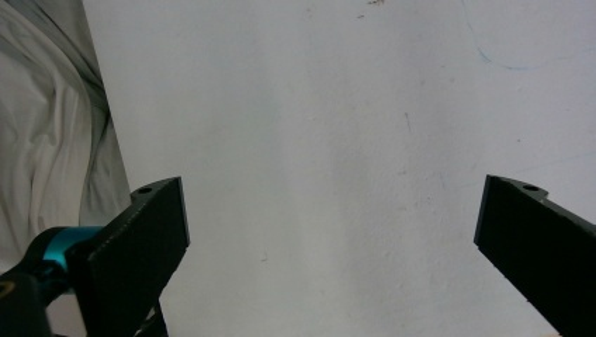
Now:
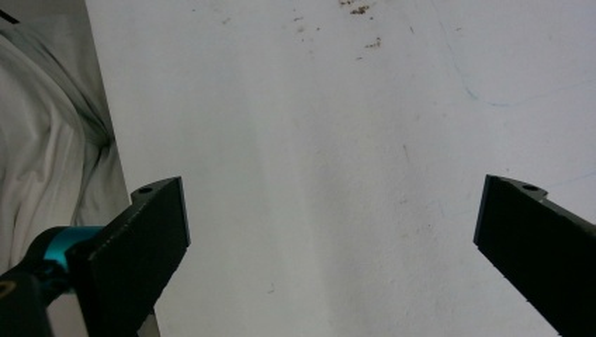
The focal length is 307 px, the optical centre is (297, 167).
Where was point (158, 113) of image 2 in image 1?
[151, 78]
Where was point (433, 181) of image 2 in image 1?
[435, 152]
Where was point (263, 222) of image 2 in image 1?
[258, 191]
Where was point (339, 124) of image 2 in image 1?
[337, 90]
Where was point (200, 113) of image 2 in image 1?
[193, 78]
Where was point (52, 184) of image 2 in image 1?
[62, 149]
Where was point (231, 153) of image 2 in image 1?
[225, 121]
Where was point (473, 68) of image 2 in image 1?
[489, 25]
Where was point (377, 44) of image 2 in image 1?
[381, 0]
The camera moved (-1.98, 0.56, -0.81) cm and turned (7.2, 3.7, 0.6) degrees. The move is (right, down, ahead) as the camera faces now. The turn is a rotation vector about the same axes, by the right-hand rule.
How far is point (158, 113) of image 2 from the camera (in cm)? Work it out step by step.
In image 1: (151, 78)
Lens distortion: small
With the camera's turn undone = (151, 78) rotated by (-7.2, -3.7, -0.6) degrees = (130, 118)
Parallax in x = 130 - 158 = -28 px
Pixels from centre = 130 - 297 = -167 px
Depth = (focal length * move right - pixels from centre * move ahead) / parallax = (307 * (-1.98) - (-167) * (-0.81)) / (-28) = (-607.86 - 135.27) / (-28) = -743.13 / (-28) = 26.5 cm
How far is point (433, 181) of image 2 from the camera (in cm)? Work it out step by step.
In image 1: (435, 152)
Lens distortion: small
With the camera's turn undone = (435, 152) rotated by (-7.2, -3.7, -0.6) degrees = (412, 189)
Parallax in x = 412 - 433 = -21 px
Pixels from centre = 412 - 297 = 115 px
Depth = (focal length * move right - pixels from centre * move ahead) / parallax = (307 * (-1.98) - 115 * (-0.81)) / (-21) = (-607.86 - (-93.15)) / (-21) = -514.71 / (-21) = 24.5 cm
